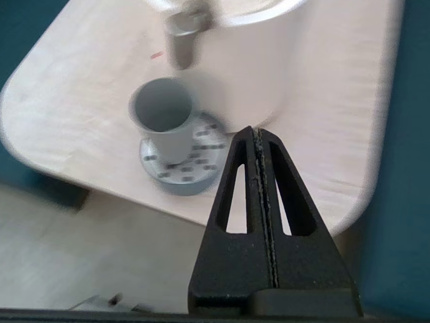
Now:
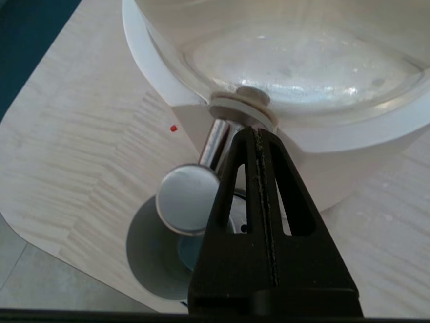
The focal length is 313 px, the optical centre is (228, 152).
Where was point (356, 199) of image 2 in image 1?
[280, 123]
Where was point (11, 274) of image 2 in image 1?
out of view
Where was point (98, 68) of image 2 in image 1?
[89, 45]
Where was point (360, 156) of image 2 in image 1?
[258, 33]
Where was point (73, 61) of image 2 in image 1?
[68, 40]
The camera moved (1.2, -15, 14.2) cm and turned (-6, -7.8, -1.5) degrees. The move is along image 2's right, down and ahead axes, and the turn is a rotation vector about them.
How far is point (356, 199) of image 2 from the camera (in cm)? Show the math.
Same point in image 1: (280, 123)
Lens distortion: small
With the camera's turn undone = (280, 123) rotated by (6, 7.8, 1.5) degrees = (328, 90)
Shift in y = 90 - 199 = -109 px
Pixels from centre = 90 - 152 = -62 px
Depth = (focal length · move down - pixels from centre · move ahead) / shift = (313 · (-15) - (-62) · 14.2) / (-109) = (-4695 - (-880.4)) / (-109) = -3814.6 / (-109) = 35.0 cm
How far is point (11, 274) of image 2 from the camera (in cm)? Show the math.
Same point in image 1: out of view, so can't triangulate
Depth by eye ≈ 113.9 cm
